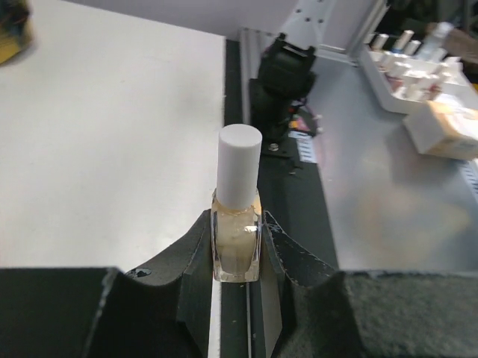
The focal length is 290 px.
the small bottle near [236, 212] width, estimated: 2.0 centimeters
lens-to-small box near [444, 130] distance: 54.3 centimeters
the small box near [444, 130] to the small bottle near [236, 212] straight line: 58.4 centimeters
the small bottle near [236, 212] depth (from camera): 11.6 centimeters
